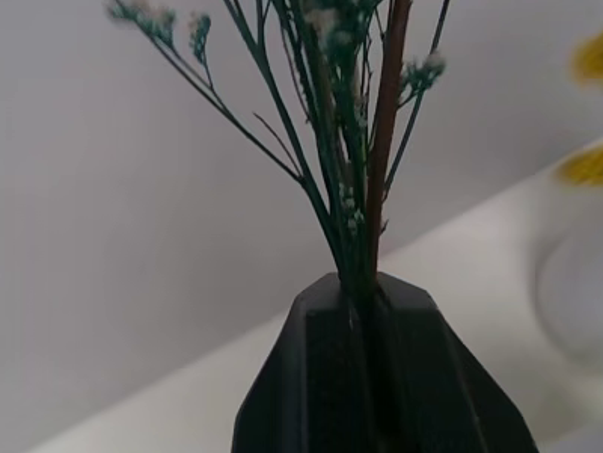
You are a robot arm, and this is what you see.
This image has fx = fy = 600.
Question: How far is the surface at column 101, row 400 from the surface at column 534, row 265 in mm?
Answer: Close to 247 mm.

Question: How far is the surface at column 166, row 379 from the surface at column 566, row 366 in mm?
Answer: Close to 209 mm.

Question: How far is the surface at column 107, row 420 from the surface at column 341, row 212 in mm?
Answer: Close to 259 mm.

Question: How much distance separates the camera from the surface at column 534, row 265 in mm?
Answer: It's roughly 334 mm from the lens.

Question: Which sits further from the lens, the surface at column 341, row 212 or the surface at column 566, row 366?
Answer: The surface at column 566, row 366 is further away.

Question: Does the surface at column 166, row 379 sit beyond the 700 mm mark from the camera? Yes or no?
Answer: no

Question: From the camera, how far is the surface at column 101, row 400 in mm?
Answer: Around 305 mm.

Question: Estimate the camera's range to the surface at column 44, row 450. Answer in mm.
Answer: 292 mm from the camera.

